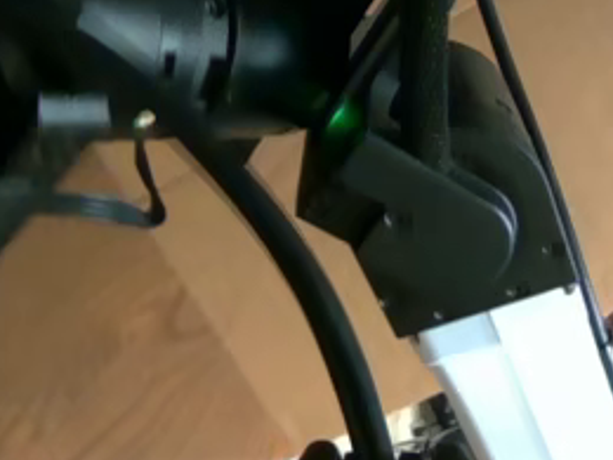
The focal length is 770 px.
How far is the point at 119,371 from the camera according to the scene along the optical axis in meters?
0.828

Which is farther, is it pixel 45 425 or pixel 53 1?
pixel 45 425

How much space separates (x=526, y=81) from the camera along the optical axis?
33.29 inches

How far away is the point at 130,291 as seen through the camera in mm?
915

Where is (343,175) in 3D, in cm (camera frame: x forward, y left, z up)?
(19.7, -1.0, 1.4)

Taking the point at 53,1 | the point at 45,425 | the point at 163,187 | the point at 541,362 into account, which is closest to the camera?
the point at 53,1

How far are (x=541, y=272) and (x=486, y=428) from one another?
0.255ft

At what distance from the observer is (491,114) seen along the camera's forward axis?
0.724 ft

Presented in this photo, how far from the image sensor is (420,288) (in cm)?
21.9

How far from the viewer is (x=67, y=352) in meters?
0.776

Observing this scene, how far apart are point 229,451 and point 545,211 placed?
0.782 meters

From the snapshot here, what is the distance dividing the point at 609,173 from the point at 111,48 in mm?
795

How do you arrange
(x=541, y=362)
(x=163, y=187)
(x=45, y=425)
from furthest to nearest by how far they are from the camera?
(x=163, y=187), (x=45, y=425), (x=541, y=362)

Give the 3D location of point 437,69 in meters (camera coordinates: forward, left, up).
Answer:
(0.198, -0.035, 0.042)

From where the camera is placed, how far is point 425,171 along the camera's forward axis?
0.197 m

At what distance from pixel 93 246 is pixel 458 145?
739mm

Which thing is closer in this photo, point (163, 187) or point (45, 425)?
point (45, 425)

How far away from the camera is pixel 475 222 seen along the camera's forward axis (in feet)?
0.673

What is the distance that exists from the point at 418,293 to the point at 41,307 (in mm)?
624

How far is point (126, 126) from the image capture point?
0.562 ft

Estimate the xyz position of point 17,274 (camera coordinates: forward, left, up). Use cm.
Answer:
(76.9, 27.5, -4.3)

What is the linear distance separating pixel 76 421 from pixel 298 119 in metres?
0.600
